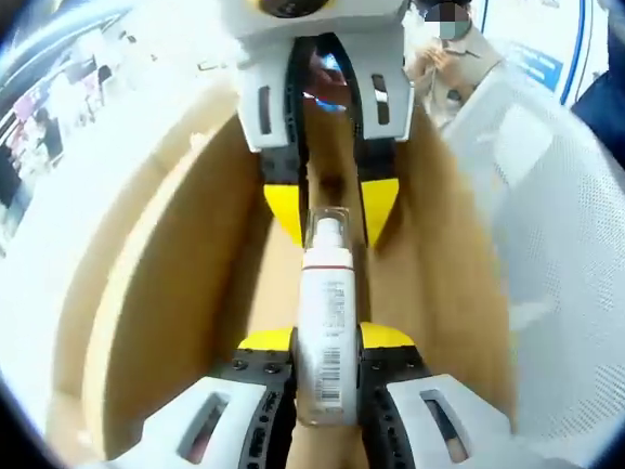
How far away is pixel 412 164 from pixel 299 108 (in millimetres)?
122

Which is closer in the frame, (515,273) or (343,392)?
(343,392)

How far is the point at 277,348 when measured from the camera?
0.274 feet

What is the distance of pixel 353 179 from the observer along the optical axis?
0.736 ft

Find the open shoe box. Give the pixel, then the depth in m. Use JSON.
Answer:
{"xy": [166, 291], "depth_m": 0.099}

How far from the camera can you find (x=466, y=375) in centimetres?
7.6

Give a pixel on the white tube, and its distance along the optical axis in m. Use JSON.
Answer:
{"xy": [328, 323], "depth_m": 0.101}

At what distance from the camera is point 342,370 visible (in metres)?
0.088

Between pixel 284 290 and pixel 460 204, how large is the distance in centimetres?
13.2

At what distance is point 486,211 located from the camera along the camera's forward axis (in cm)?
20.3

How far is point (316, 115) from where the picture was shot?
17.3 cm

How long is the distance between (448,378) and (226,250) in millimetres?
161

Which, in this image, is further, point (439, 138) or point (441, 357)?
point (439, 138)

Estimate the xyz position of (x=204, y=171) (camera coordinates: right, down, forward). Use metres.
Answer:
(-0.069, -0.039, 0.130)

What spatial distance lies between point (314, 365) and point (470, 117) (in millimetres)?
329

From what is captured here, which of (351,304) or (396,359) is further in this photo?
(351,304)

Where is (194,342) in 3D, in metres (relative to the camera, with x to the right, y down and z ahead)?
(-0.076, 0.069, 0.121)

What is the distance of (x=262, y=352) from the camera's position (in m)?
0.079

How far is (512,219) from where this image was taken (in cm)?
17.1
